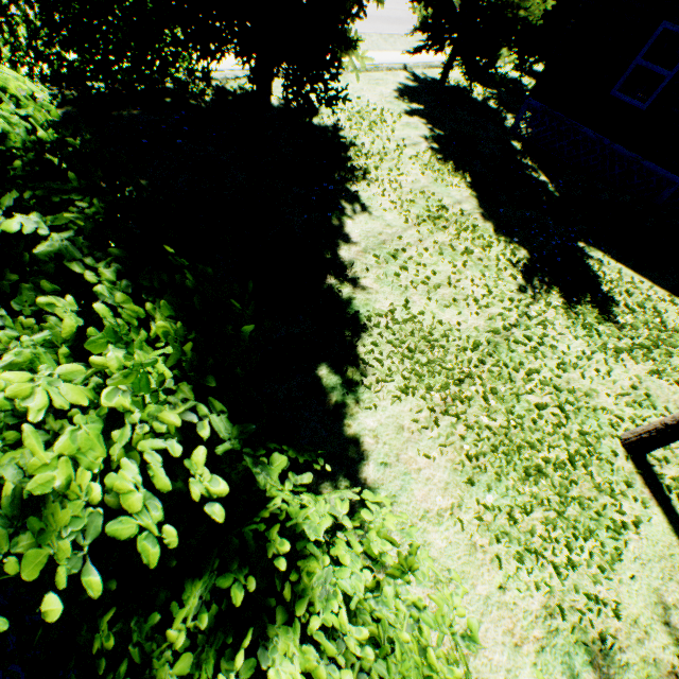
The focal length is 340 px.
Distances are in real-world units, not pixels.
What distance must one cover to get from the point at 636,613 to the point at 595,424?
220 centimetres

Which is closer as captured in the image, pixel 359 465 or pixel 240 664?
pixel 240 664

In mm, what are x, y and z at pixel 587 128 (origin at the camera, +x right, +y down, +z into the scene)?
(7514, -6387, 10297)

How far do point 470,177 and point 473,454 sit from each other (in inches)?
297

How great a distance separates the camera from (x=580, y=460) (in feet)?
14.5

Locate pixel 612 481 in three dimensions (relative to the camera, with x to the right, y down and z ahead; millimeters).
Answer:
(3454, 1791, 4293)

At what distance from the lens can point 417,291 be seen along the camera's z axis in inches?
224

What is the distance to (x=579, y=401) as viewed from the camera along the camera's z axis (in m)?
4.98

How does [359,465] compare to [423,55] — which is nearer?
[359,465]

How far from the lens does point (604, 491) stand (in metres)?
4.25

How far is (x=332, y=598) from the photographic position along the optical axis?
133 cm

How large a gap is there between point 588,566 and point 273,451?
3.60 metres

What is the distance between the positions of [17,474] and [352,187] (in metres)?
7.26

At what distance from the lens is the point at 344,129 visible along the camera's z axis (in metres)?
8.78

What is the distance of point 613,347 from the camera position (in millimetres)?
5961

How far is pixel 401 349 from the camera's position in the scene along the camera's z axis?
487cm

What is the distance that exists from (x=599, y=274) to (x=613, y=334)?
76.2 inches

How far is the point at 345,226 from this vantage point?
6.31 m

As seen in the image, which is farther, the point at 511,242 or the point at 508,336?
the point at 511,242

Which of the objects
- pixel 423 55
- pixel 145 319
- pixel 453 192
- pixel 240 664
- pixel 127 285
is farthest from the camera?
pixel 423 55

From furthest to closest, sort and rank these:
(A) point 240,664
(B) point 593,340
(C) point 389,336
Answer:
(B) point 593,340 → (C) point 389,336 → (A) point 240,664

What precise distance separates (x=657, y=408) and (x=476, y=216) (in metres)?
4.91

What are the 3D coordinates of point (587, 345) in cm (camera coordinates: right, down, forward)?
(426, 10, 584)
